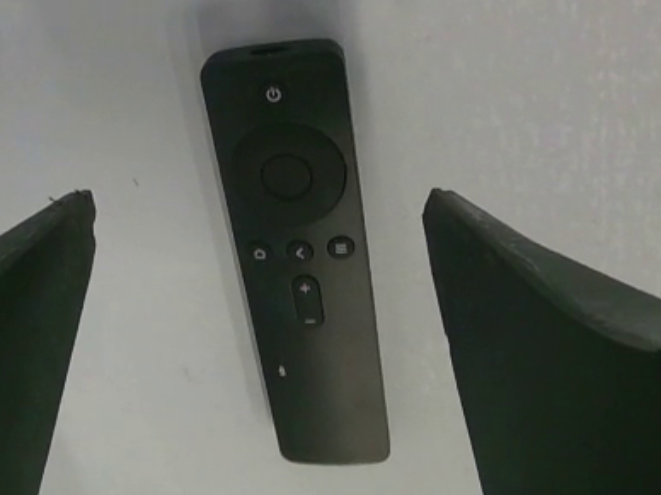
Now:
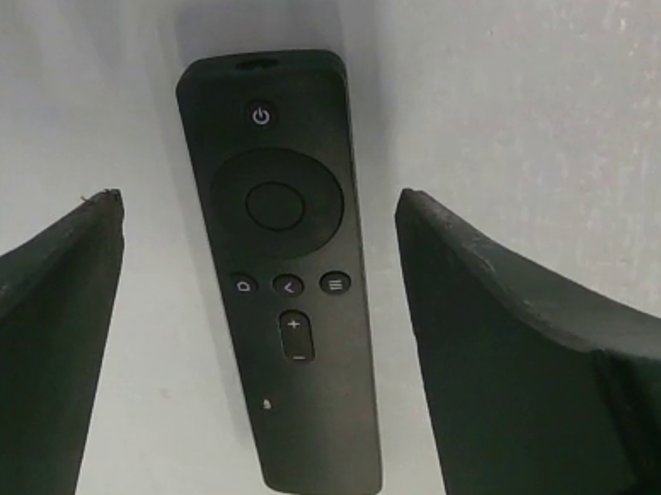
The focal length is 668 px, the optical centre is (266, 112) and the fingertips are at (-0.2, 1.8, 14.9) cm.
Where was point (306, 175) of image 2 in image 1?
[314, 146]
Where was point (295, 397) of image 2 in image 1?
[307, 361]
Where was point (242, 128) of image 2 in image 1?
[257, 106]
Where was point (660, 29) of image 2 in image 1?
[605, 12]
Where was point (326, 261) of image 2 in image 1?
[332, 226]
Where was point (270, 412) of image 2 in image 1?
[284, 379]
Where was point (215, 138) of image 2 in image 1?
[233, 117]
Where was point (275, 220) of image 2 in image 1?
[286, 189]
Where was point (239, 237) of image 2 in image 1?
[255, 207]
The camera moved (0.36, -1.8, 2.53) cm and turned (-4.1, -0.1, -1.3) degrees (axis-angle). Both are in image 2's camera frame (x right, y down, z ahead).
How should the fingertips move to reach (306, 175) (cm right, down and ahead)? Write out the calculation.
Same point in image 1: (314, 146)
Lens distortion: small
Without the rotation = (314, 146) rotated by (4.1, 0.1, 1.3) degrees = (315, 99)
Parallax in y = 99 - 175 = -76 px
Pixels from centre = 99 - 112 = -13 px
Depth = (focal length * move down - pixels from centre * move ahead) / parallax = (668 * (-1.8) - (-13) * 2.53) / (-76) = (-1202.4 - (-32.89)) / (-76) = -1169.51 / (-76) = 15.4 cm
Right of the camera = (x - centre x) * depth / focal length = (306 - 266) * 15.4 / 668 = 0.9 cm
Down from the camera = (y - centre y) * depth / focal length = (175 - 112) * 15.4 / 668 = 1.5 cm
From the fingertips = (right, down, depth) - fingertips = (0.9, 1.5, 15.4) - (-0.2, 1.8, 14.9) = (1.1, -0.3, 0.5) cm
Is that point where the fingertips would close? maybe
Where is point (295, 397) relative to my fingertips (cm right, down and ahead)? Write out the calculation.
Same point in image 1: (307, 361)
Lens distortion: small
Without the rotation = (307, 361) rotated by (4.1, 0.1, 1.3) degrees = (302, 309)
Parallax in y = 309 - 397 = -88 px
Pixels from centre = 309 - 112 = 197 px
Depth = (focal length * move down - pixels from centre * move ahead) / parallax = (668 * (-1.8) - 197 * 2.53) / (-88) = (-1202.4 - 498.41) / (-88) = -1700.81 / (-88) = 19.3 cm
Right of the camera = (x - centre x) * depth / focal length = (295 - 266) * 19.3 / 668 = 0.8 cm
Down from the camera = (y - centre y) * depth / focal length = (397 - 112) * 19.3 / 668 = 8.2 cm
From the fingertips = (right, down, depth) - fingertips = (0.8, 8.2, 19.3) - (-0.2, 1.8, 14.9) = (1.0, 6.4, 4.4) cm
Is that point where the fingertips would close? no
